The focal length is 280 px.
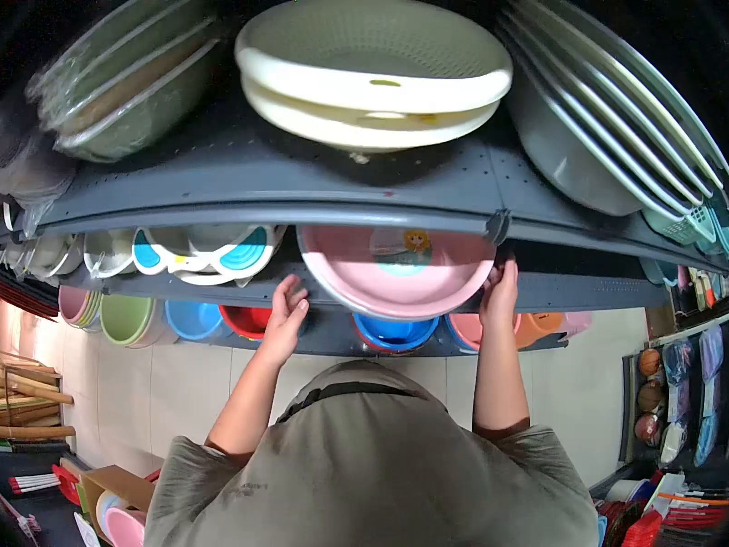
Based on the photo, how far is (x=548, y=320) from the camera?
44.94 inches

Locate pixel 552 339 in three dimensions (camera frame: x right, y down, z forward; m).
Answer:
(1.163, 0.403, 1.420)

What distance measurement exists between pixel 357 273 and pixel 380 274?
0.048m

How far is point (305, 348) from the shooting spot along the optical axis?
4.397 feet

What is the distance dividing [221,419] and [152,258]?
0.290 metres

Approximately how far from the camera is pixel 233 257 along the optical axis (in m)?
0.387

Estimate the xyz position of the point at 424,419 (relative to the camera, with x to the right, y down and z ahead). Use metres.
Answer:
(0.074, 0.179, 0.308)

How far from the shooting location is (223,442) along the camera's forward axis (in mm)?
335

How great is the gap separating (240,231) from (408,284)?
352 mm

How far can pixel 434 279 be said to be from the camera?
23.30 inches

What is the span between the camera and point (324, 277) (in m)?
0.454

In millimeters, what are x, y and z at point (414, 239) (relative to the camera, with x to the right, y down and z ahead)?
(112, -77, 623)

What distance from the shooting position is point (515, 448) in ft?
0.877

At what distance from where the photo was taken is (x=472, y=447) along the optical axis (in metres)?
0.254

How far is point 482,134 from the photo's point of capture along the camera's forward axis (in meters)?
0.285
